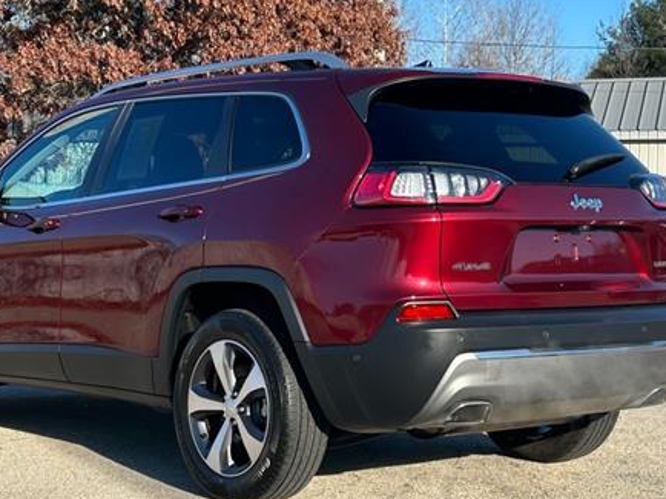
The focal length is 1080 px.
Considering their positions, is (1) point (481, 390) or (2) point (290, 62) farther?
(2) point (290, 62)

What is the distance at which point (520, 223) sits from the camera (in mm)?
4384

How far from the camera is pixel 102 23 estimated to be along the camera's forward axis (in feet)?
54.0

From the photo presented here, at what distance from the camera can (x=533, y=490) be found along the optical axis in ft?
16.9

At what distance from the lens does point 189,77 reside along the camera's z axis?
589 cm

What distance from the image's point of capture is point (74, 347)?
5.59 m

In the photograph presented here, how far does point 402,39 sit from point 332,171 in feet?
54.1

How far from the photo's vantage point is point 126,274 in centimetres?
527

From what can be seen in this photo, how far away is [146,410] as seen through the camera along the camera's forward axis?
735 centimetres

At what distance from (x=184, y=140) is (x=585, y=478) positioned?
2.61 meters

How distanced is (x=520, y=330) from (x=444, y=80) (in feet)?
3.81

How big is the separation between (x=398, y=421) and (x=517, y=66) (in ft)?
139

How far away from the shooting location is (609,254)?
4729 millimetres

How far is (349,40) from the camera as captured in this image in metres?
18.0

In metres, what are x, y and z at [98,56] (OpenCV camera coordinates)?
(-3.42, -2.83, 15.72)

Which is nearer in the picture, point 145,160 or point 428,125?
point 428,125

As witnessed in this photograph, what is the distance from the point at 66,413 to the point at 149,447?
137 centimetres

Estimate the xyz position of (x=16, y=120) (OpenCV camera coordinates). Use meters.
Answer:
(-5.01, -2.04, 16.91)

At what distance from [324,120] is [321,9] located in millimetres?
13323

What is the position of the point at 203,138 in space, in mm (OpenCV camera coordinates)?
(-628, -535, 5211)
